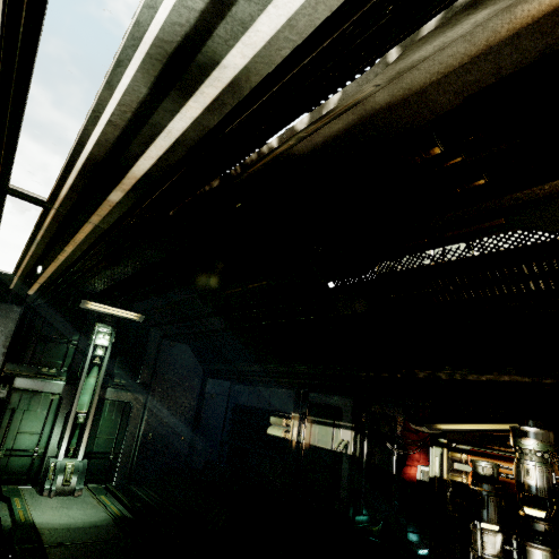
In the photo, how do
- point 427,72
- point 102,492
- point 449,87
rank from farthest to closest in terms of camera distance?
point 102,492
point 449,87
point 427,72

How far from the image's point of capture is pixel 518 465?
172 inches

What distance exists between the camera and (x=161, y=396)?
415 inches

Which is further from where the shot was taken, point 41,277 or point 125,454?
point 125,454

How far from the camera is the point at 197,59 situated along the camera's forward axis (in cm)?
161

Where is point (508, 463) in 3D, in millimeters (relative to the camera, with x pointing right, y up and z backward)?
(3635, -2939, -5778)

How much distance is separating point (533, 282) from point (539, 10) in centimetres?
261

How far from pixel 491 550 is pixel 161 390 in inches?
344

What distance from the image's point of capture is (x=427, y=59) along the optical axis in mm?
2188

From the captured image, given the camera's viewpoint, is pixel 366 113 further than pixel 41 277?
No

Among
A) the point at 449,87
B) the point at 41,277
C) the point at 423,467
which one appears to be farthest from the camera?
the point at 423,467

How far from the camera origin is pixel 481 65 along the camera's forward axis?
245 cm

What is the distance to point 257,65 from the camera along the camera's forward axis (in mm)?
1603

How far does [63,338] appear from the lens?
362 inches

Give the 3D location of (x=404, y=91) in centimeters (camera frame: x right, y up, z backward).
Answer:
(80, 121, -241)

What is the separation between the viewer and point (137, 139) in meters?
2.18

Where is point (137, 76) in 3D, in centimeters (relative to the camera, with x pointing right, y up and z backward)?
(-68, 96, -174)

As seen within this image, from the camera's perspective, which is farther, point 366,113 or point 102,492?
point 102,492

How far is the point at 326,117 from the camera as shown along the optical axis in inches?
101

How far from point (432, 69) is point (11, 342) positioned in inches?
395

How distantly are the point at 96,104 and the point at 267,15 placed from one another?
109 centimetres

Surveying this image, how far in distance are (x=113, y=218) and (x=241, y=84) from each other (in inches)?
82.1

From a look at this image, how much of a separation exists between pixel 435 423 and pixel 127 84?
251 inches
